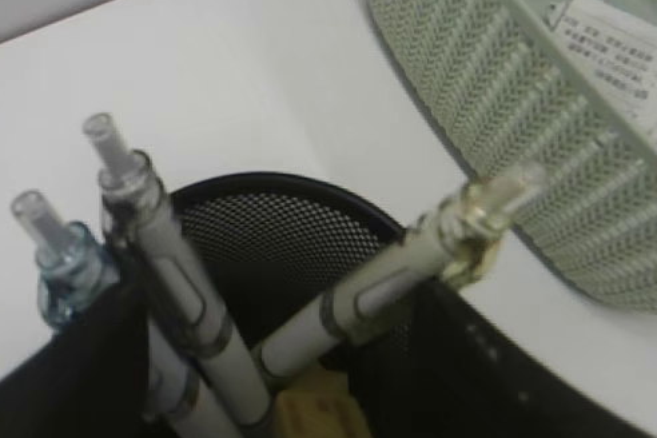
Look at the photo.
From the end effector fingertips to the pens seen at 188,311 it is 0.026 meters.
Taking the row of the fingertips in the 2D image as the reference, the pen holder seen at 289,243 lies above it.
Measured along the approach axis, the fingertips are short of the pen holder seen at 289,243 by 0.043 meters.
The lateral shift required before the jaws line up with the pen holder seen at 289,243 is 0.004 meters to the right.
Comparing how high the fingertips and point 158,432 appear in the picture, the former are higher.
